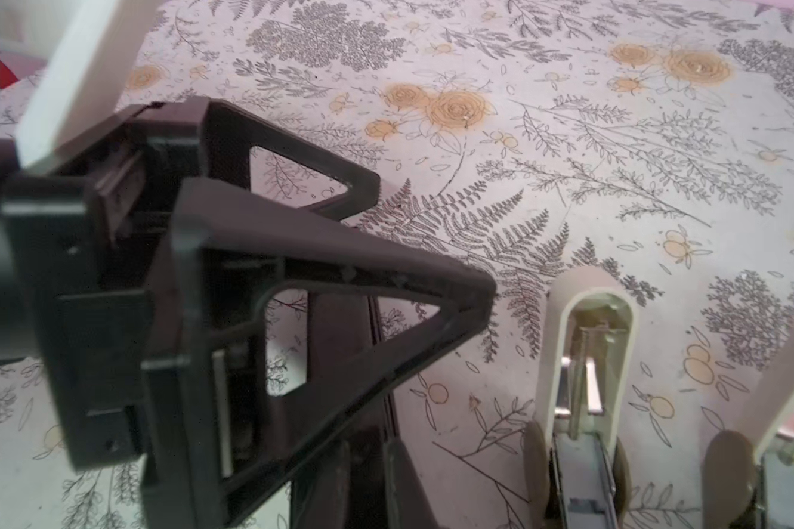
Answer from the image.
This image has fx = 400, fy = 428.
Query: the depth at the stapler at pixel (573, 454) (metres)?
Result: 0.14 metres
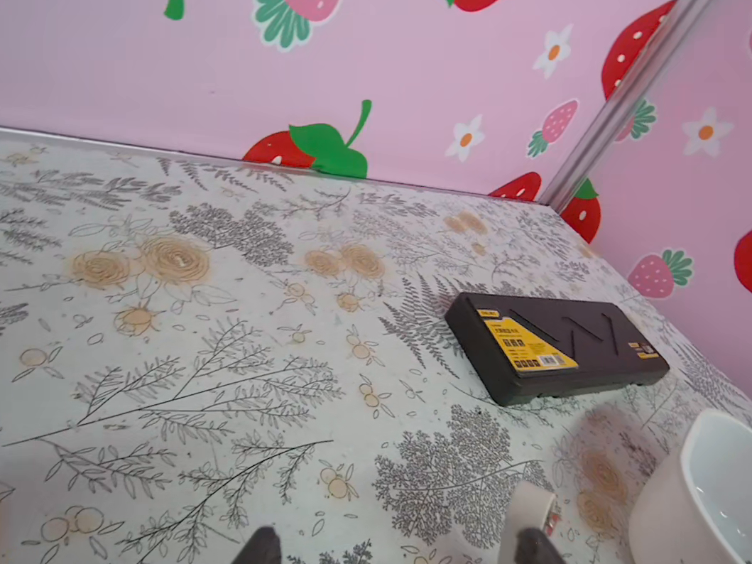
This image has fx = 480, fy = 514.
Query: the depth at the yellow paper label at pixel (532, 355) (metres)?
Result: 0.37 metres
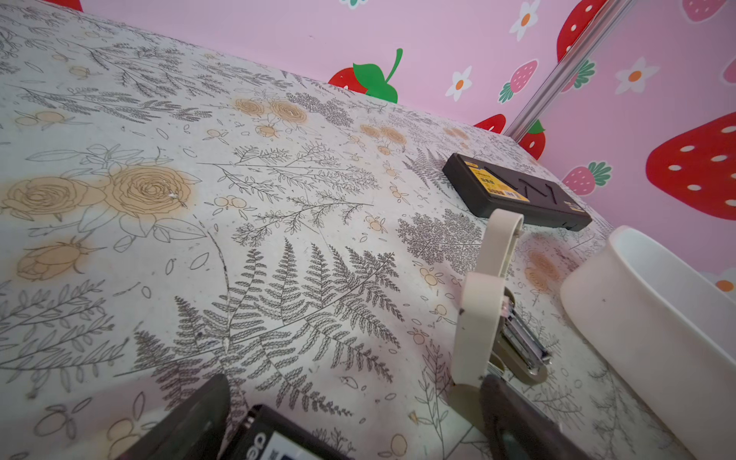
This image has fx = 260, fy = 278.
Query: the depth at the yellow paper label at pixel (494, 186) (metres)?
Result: 0.31 metres
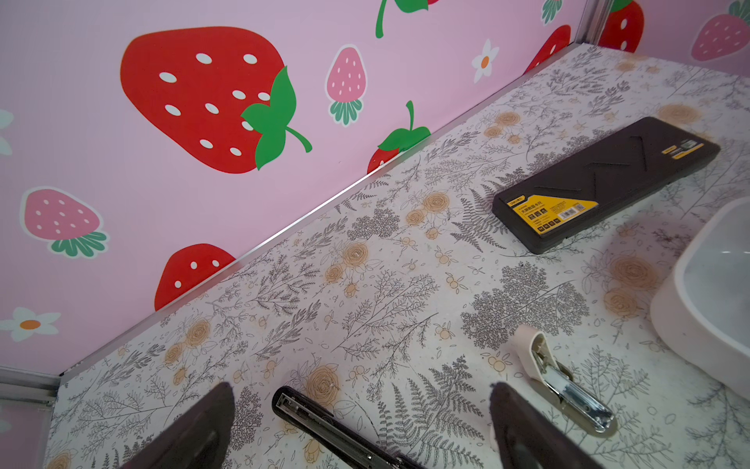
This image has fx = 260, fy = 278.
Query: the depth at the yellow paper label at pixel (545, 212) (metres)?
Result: 0.32 metres
